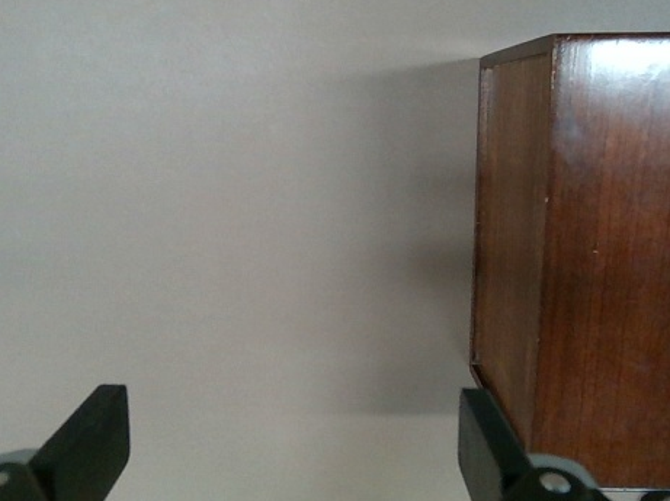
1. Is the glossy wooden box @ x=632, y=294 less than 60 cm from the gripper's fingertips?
yep
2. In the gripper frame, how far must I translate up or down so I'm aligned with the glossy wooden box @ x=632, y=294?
down: 2.3 cm
